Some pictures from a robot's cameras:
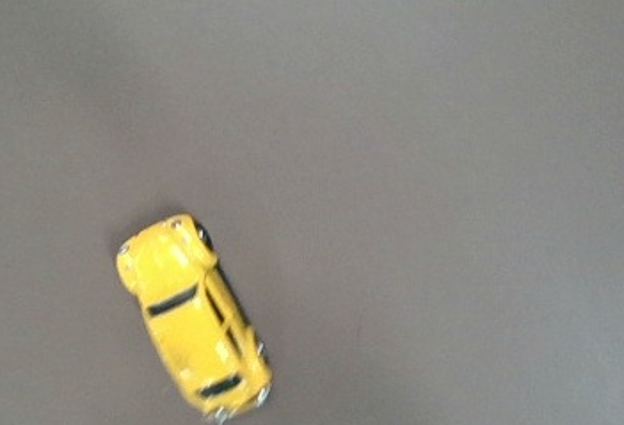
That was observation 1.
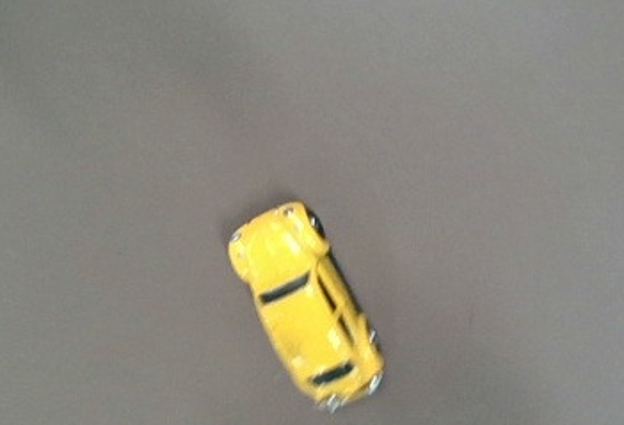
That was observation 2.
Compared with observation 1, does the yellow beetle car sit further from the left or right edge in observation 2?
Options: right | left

left

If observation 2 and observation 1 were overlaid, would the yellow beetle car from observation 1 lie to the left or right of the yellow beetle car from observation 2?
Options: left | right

left

